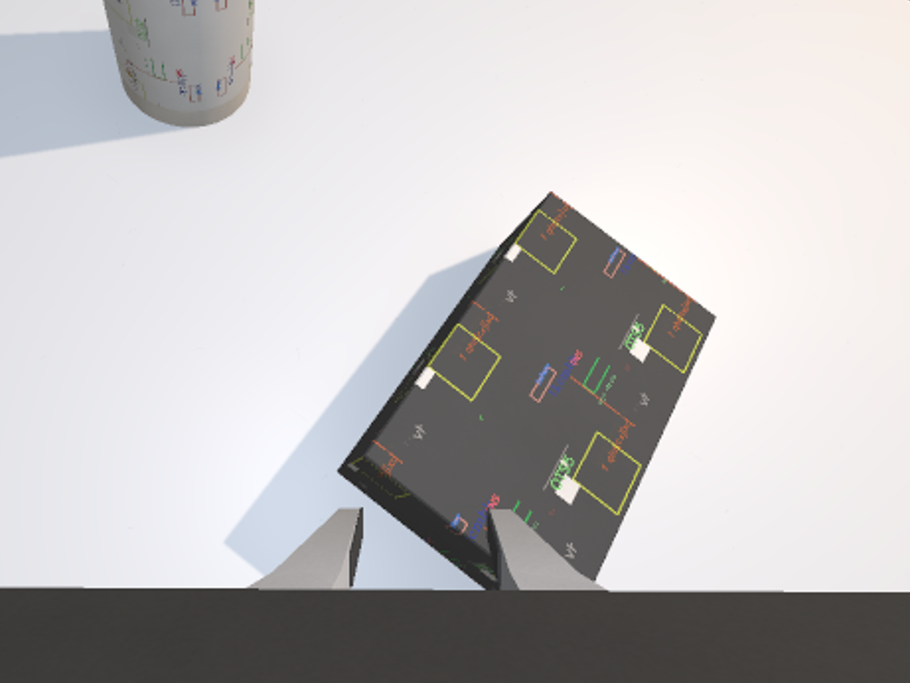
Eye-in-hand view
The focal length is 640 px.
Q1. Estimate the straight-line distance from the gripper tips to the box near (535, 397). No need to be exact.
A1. About 12 cm.

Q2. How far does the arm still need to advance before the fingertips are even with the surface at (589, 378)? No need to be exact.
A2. About 12 cm.

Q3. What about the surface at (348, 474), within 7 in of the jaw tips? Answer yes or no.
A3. Yes.

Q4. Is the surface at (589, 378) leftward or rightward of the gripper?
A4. Right.

